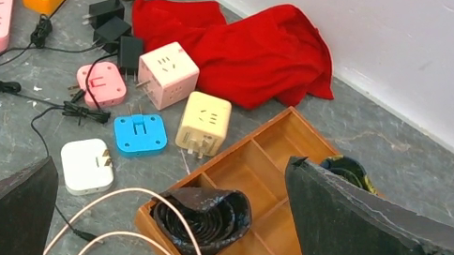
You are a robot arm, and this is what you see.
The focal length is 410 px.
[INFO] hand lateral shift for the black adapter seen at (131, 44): 6.0 centimetres to the left
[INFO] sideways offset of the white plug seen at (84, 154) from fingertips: 10.7 centimetres to the left
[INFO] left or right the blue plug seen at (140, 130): left
